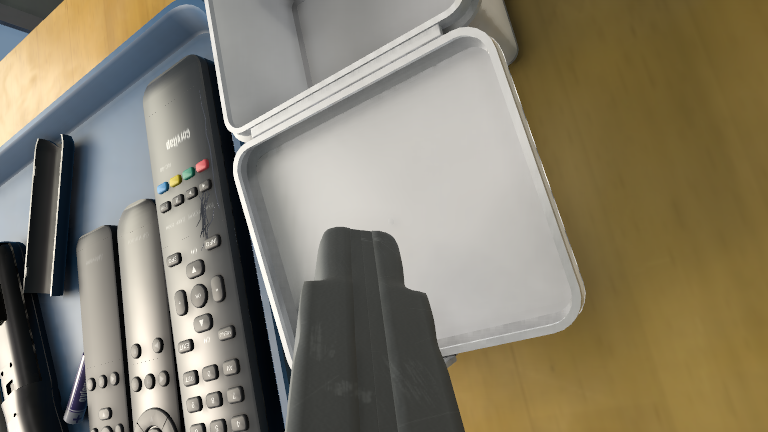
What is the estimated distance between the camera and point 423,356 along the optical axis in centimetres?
10.0

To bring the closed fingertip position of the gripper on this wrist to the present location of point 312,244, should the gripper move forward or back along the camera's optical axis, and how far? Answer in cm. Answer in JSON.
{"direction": "forward", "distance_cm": 4.5}

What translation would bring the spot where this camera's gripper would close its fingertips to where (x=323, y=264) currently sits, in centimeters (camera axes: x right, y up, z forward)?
(-0.6, 0.5, -2.5)

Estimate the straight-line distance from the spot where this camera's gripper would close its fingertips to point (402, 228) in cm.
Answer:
3.2

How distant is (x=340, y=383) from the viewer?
0.293 feet

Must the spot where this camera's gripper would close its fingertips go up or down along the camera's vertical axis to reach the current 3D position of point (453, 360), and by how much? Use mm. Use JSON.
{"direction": "down", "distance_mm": 27}

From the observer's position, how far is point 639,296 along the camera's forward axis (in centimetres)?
17.2

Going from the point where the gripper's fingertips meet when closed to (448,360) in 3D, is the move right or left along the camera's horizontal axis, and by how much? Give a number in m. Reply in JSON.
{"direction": "right", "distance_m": 0.028}

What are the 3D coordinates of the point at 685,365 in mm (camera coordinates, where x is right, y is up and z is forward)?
(90, -45, 164)

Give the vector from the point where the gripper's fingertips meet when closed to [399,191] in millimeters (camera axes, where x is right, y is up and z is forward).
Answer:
(14, 24, 26)

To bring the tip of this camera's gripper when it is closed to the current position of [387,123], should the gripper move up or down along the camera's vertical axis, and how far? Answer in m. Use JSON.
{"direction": "up", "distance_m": 0.046}

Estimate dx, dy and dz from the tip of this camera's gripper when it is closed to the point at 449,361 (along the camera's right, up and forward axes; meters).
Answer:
(0.028, -0.027, 0.010)

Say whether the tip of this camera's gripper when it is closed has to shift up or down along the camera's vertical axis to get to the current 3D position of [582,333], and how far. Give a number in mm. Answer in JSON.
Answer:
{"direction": "down", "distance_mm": 23}

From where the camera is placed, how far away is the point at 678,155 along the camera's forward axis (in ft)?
0.556

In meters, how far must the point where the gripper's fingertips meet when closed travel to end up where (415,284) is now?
0.032

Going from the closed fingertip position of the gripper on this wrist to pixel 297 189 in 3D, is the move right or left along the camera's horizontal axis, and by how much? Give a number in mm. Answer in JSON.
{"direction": "left", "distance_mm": 23}

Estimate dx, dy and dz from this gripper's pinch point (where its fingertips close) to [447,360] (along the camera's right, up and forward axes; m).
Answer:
(0.027, -0.027, 0.010)
